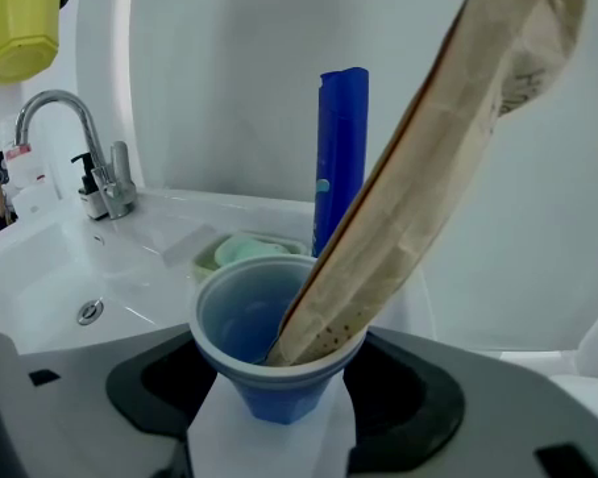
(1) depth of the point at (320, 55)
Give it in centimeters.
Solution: Somewhere near 24.9 centimeters.
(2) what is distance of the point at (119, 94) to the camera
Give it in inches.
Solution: About 14.7 inches.
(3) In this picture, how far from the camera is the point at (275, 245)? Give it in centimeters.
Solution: Roughly 22.2 centimeters from the viewpoint.
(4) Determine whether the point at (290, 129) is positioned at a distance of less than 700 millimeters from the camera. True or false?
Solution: true
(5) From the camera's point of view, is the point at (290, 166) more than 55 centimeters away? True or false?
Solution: false
